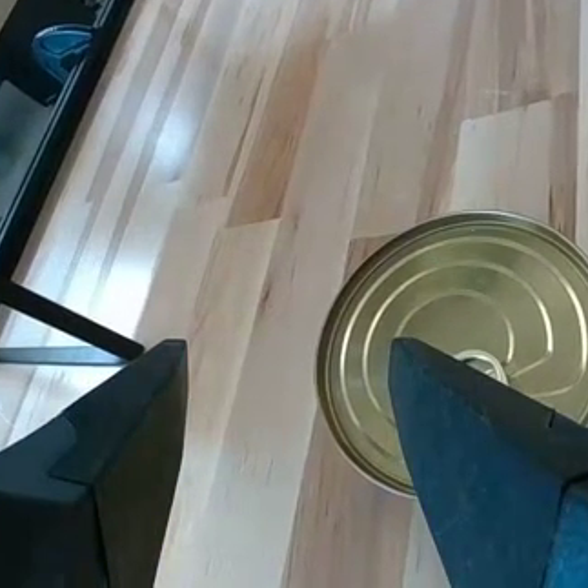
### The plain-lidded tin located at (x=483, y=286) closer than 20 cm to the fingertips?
yep

